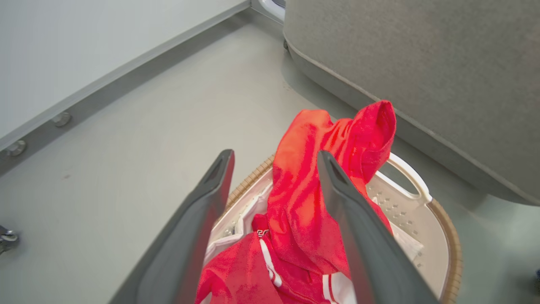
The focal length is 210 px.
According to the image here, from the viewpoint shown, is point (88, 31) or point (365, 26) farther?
point (88, 31)

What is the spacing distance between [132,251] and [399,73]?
532 mm

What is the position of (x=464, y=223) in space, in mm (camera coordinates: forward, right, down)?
(380, 378, 124)

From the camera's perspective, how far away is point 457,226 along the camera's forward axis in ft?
1.24

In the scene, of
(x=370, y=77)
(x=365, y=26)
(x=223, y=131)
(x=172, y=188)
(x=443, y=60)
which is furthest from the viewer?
(x=223, y=131)

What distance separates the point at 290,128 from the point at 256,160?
0.18 m

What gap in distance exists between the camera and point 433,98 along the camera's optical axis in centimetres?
28.7

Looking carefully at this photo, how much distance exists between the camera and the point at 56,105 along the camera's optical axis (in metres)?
0.39

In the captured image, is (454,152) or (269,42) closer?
(454,152)

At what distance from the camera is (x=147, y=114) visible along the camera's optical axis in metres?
0.48

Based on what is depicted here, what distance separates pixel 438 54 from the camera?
0.821 feet

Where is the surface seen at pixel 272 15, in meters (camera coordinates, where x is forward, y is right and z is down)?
(0.547, 0.004, -0.394)

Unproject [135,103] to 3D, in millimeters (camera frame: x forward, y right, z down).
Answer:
(496, -338, -140)

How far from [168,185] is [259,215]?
0.23 meters

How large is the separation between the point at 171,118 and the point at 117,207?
0.22 m

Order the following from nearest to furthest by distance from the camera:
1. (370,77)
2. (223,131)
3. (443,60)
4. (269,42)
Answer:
1. (443,60)
2. (370,77)
3. (223,131)
4. (269,42)

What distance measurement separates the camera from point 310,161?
248mm

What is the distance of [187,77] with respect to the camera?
0.54m

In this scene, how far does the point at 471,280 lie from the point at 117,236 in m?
0.64

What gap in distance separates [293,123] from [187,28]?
43.1 centimetres

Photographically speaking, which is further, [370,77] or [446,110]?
[370,77]

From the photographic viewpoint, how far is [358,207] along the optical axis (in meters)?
0.08

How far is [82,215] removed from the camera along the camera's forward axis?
1.237 feet
